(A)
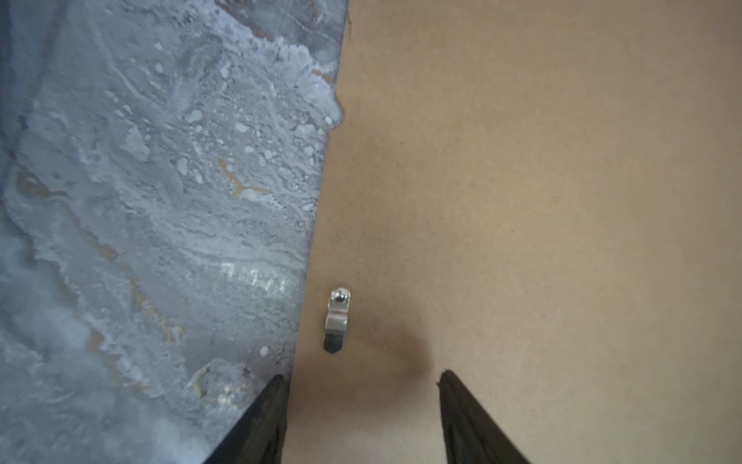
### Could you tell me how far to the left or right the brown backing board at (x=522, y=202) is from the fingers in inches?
2.6 inches right

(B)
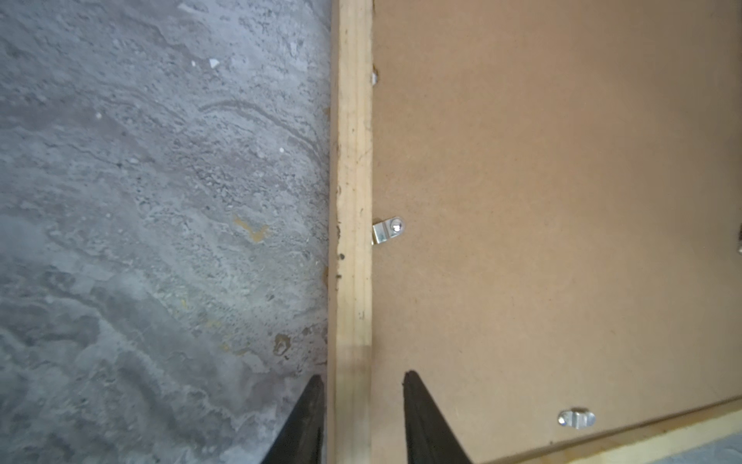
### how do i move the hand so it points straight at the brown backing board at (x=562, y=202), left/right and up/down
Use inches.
4.5 inches right, then 1.5 inches up

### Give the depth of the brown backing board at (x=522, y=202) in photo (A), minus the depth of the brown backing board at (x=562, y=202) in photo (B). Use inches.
-1.6 inches

